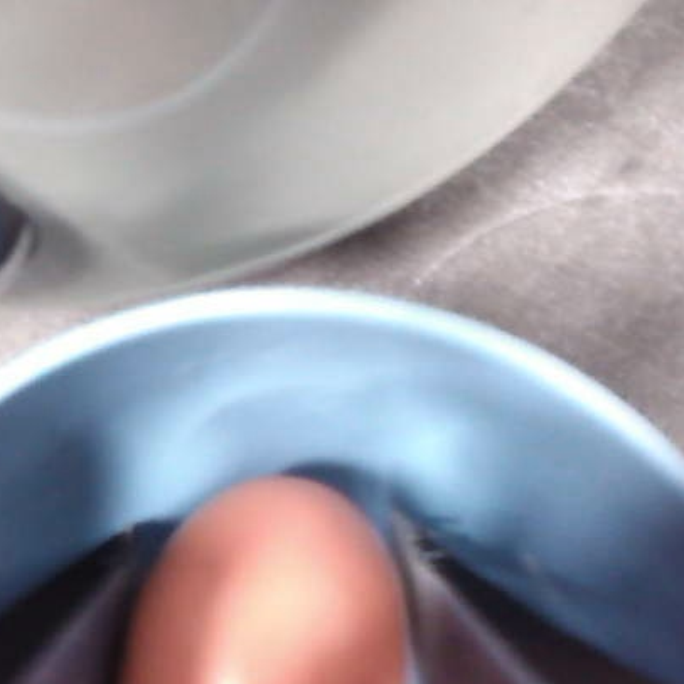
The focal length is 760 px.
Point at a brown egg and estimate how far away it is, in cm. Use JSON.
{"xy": [267, 637], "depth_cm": 10.2}
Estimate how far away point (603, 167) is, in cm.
14.7
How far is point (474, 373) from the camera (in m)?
0.097
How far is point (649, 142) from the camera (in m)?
0.147
